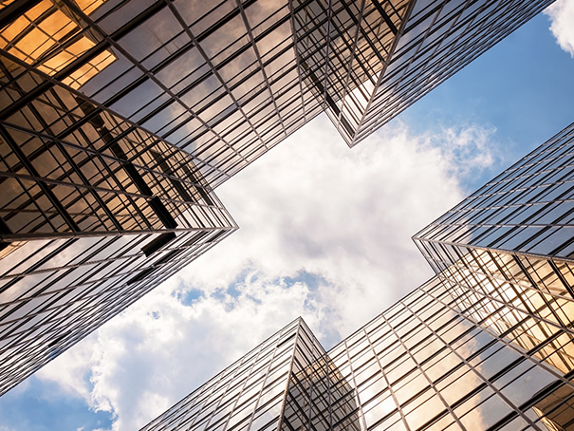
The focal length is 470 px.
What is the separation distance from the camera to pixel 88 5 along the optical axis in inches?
512

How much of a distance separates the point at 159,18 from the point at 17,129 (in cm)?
529

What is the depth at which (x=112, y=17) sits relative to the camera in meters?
13.9

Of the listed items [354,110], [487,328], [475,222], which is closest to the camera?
[487,328]

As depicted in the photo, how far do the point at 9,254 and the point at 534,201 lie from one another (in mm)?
22180

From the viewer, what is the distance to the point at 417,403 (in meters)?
19.8

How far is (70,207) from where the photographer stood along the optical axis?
1720 centimetres

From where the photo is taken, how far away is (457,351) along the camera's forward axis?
22.3 m

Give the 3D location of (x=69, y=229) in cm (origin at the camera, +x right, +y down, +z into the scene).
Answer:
(-735, 50, 1676)

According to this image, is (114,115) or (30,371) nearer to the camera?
(114,115)

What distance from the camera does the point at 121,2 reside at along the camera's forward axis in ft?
44.7

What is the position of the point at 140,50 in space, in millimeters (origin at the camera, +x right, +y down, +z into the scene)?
(-4655, -5301, 15875)

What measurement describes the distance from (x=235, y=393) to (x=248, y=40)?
66.0ft

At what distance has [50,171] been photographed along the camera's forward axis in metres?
16.4

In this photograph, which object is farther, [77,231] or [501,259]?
[501,259]

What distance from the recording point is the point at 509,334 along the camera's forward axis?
788 inches

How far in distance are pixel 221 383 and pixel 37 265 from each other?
24453 mm

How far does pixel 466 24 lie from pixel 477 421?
23.1 metres

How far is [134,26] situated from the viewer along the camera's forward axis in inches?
578

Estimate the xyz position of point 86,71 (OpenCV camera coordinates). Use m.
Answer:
(-6.12, -4.42, 15.32)

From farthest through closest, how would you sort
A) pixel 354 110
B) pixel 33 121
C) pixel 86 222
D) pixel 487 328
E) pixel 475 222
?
pixel 354 110
pixel 475 222
pixel 487 328
pixel 86 222
pixel 33 121

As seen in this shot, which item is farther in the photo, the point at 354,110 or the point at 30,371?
the point at 30,371

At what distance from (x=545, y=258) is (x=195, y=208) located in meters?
23.0
